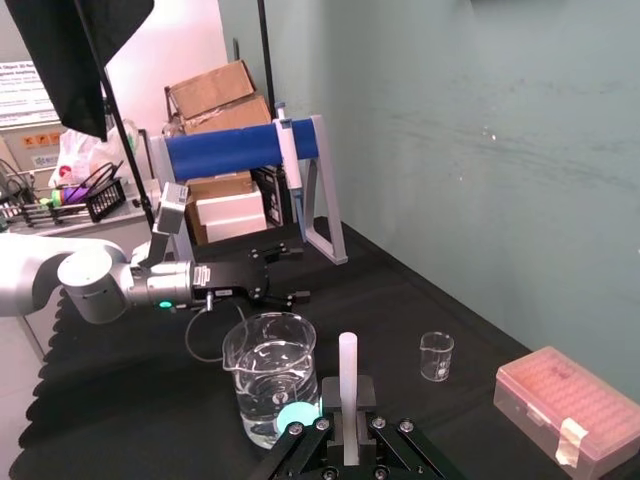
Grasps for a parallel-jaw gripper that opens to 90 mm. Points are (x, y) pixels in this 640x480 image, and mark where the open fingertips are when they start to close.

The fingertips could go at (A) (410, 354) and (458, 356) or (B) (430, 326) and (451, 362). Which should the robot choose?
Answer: A

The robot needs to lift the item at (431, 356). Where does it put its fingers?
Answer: [[411, 355], [460, 363]]

